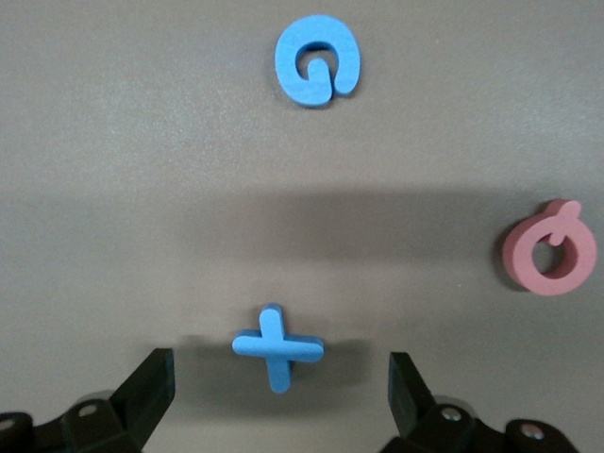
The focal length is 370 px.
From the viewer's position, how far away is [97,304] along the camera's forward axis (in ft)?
0.520

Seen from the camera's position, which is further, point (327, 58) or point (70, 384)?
point (70, 384)

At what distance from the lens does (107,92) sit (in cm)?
14.5

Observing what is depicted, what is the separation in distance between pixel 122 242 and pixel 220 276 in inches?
1.73

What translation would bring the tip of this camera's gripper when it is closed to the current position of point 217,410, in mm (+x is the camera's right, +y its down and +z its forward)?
(-29, 19, 1)

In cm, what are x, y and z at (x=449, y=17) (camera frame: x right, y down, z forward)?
(5.5, -8.1, 13.9)

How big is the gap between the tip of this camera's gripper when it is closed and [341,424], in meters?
0.037

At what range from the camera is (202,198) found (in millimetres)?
151

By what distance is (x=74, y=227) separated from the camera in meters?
0.154

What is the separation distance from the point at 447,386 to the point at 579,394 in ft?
0.191

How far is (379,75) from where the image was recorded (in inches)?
5.60

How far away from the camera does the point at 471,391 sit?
161 millimetres

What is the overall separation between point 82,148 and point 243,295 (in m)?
0.090

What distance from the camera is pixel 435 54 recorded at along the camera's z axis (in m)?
0.141

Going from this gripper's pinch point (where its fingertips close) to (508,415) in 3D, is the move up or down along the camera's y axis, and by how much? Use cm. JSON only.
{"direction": "down", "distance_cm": 2.1}

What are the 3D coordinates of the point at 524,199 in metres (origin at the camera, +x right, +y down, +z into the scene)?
(0.090, -0.013, 0.148)

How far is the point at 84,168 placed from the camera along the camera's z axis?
15.0cm

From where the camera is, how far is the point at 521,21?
138 millimetres

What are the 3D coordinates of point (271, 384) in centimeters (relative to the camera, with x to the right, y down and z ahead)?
(-1.4, 6.6, 15.7)

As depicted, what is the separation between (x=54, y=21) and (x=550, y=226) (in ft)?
0.687

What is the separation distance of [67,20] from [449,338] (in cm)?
20.2

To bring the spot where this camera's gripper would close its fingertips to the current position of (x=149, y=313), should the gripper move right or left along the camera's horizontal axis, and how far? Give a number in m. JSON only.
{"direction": "left", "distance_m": 0.057}

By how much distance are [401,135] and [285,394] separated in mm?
122
